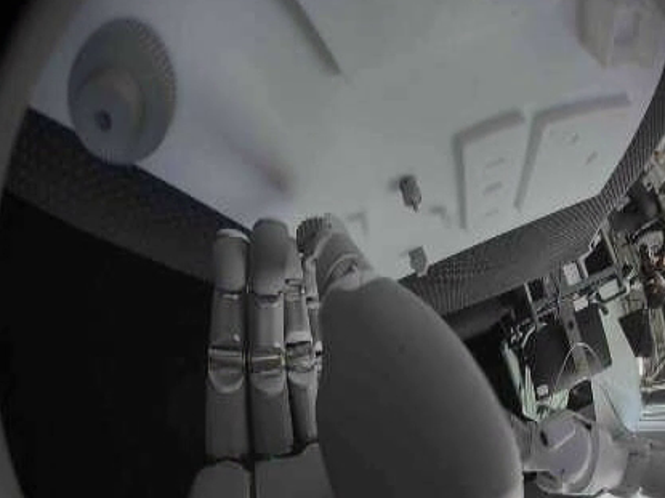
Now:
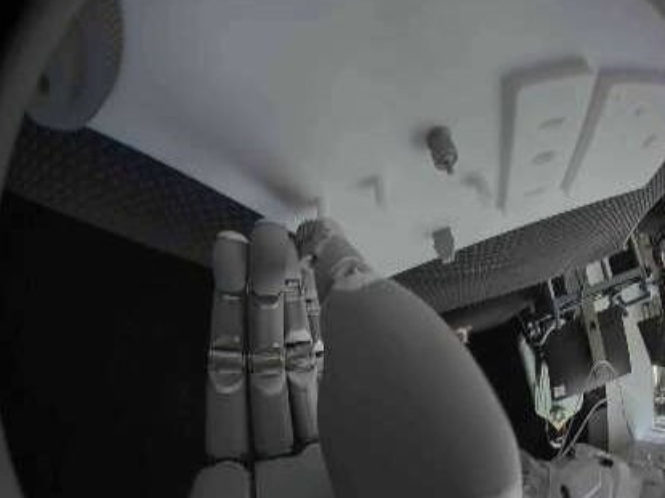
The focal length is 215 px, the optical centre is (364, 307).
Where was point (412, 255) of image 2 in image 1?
[392, 271]
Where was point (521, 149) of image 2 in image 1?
[473, 184]
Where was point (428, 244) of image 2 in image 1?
[405, 261]
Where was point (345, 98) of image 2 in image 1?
[339, 161]
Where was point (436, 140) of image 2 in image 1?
[406, 185]
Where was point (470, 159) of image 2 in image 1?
[432, 197]
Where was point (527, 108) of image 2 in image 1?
[474, 155]
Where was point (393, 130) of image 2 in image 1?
[373, 180]
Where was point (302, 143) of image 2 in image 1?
[306, 191]
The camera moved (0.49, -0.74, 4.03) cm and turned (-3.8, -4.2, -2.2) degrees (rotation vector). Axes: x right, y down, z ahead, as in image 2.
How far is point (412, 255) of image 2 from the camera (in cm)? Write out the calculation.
In image 1: (392, 271)
Lens distortion: too large to triangulate
Depth by eye ≈ 23.7 cm
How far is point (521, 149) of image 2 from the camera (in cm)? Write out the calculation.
In image 1: (473, 184)
Lens distortion: too large to triangulate
Depth by eye ≈ 9.9 cm
